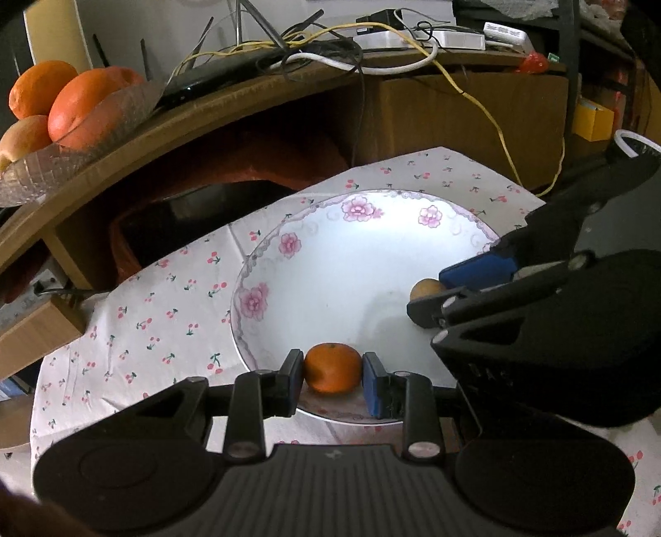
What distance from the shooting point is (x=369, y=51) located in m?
0.361

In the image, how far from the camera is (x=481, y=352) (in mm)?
76

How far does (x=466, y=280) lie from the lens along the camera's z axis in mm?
163

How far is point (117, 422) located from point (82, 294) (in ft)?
1.026

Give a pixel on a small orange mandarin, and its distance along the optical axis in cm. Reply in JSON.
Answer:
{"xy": [333, 368], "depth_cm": 14.3}

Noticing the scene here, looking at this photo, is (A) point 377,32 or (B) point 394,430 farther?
(A) point 377,32

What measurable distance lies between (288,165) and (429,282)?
0.870 ft

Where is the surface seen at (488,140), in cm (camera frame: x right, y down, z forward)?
(23.3, -21.8, 38.0)

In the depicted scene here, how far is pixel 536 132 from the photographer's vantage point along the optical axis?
40.8 cm

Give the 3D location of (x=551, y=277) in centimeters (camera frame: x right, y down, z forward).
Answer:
(6.8, -0.3, 7.8)

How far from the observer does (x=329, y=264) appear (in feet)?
0.771

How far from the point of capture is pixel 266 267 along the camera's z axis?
223mm

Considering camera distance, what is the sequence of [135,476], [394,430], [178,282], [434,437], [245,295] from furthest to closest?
[178,282]
[245,295]
[394,430]
[434,437]
[135,476]

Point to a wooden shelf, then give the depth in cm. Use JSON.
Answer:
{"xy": [207, 120], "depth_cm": 23.0}

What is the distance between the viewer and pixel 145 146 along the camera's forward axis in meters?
0.212

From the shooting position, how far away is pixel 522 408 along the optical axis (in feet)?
0.231

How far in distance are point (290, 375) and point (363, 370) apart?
1.50 inches

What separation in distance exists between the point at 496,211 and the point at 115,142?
367 mm

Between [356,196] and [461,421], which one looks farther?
[356,196]
